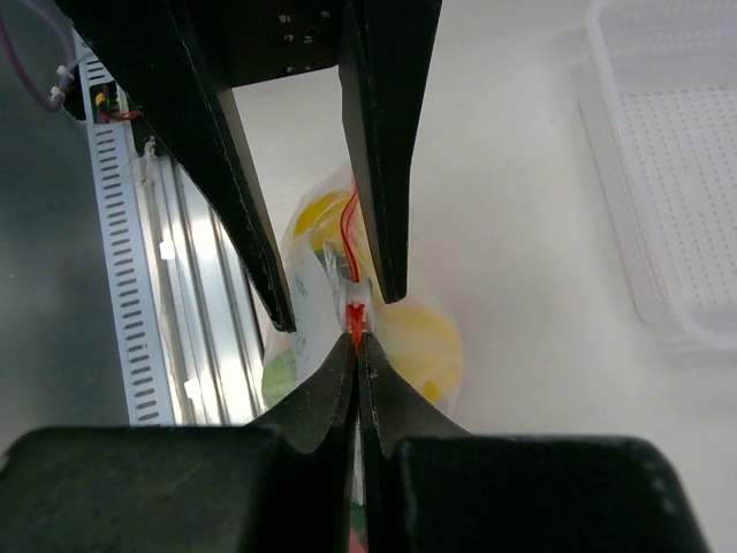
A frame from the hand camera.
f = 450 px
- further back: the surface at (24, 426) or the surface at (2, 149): surface at (2, 149)
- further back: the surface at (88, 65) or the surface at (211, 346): surface at (88, 65)
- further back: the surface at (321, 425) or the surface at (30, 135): surface at (30, 135)
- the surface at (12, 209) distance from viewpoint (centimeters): 46.4
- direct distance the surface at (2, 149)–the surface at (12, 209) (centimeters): 7.3
